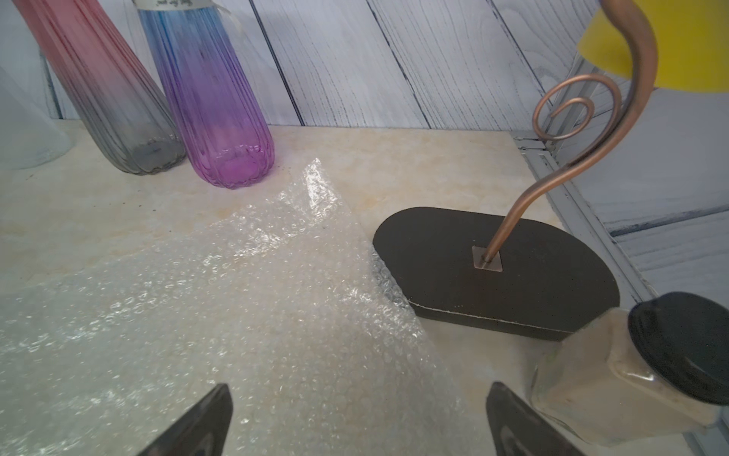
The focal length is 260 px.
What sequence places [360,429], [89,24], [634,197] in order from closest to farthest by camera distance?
[360,429]
[89,24]
[634,197]

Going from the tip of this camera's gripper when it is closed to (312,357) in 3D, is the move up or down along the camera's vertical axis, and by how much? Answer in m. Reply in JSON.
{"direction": "down", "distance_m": 0.034}

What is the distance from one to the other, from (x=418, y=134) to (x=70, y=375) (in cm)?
44.3

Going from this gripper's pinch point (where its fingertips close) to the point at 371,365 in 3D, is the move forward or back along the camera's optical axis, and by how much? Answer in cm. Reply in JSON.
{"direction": "forward", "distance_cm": 9.6}

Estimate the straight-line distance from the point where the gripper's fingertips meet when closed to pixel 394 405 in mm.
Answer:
101

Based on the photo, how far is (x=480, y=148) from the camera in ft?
1.224

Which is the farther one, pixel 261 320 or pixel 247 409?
pixel 261 320

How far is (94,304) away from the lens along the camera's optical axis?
22.0 cm

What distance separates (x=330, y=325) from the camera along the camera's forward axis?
20.9 centimetres

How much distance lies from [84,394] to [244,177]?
23.1cm

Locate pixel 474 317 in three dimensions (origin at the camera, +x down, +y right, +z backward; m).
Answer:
(0.058, 0.089, -0.200)

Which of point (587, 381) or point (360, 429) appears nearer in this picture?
point (587, 381)

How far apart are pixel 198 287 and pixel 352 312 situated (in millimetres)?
141

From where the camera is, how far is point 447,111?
42.1cm

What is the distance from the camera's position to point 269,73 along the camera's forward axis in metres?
0.414

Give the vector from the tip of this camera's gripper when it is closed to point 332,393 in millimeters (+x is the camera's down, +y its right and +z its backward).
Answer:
(52, -20, -85)

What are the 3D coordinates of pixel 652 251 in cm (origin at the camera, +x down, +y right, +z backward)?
(1.5, 33.1, -28.9)

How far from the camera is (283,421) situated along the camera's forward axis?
0.170m

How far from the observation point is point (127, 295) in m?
0.225

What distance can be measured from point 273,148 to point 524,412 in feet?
1.138

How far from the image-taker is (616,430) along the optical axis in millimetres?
140

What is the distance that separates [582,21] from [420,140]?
9.60 inches

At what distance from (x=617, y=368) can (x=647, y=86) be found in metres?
0.126

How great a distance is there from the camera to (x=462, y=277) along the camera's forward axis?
22.0cm

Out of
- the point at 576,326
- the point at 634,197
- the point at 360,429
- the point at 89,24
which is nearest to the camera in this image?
the point at 360,429

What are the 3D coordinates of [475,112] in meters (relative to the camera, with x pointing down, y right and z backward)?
(-0.190, 0.188, -0.417)

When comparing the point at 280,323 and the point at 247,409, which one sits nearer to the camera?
the point at 247,409
